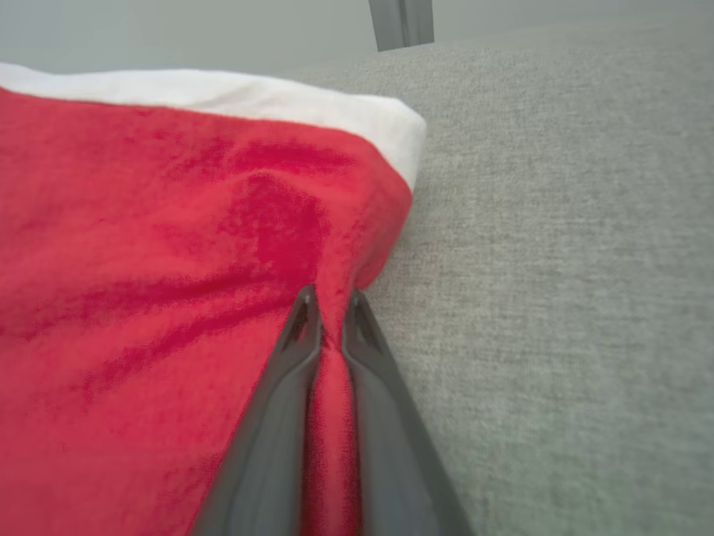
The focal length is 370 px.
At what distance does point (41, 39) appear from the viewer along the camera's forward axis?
549mm

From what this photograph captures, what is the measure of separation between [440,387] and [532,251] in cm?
4.5

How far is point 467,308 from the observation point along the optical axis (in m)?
0.096

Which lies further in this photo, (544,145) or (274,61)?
(274,61)

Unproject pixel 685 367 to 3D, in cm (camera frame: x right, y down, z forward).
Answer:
(6.6, 2.0, 7.9)

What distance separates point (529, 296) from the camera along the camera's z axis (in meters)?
0.094

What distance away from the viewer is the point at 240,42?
1.685ft

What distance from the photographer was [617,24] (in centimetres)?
17.3

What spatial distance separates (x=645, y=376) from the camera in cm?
7.9

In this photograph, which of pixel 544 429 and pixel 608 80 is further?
pixel 608 80

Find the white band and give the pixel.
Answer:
(199, 94)

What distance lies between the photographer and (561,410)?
0.078 m

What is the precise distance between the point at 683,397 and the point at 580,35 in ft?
0.551

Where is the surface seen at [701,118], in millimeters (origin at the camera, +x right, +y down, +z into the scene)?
(107, -46, 120)

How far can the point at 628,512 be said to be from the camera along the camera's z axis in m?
0.067

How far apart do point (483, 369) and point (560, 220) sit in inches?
1.95

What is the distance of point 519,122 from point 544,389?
98 millimetres
